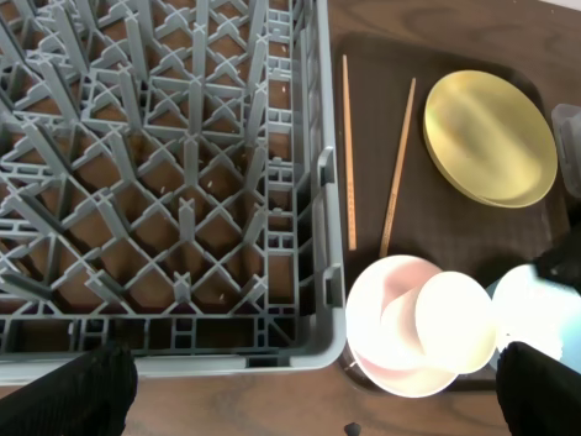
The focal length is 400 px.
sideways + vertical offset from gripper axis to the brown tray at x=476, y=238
right by 7.3 inches; down by 5.5 inches
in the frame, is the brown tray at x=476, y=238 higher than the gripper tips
yes
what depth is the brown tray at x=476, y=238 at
around 17.6 inches
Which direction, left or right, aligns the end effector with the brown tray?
right
